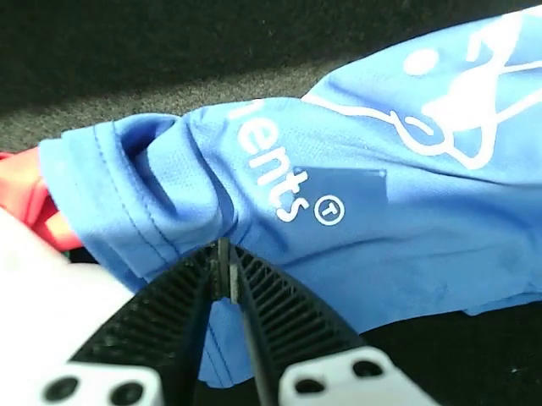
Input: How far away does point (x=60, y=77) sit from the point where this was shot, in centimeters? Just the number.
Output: 15.1
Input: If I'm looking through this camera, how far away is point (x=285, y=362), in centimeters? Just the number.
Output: 8.0
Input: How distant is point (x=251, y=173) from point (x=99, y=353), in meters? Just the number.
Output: 0.080
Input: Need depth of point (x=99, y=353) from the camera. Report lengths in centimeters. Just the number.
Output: 8.0
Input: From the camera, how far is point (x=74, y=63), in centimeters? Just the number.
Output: 14.9
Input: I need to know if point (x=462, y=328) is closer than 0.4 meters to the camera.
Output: yes
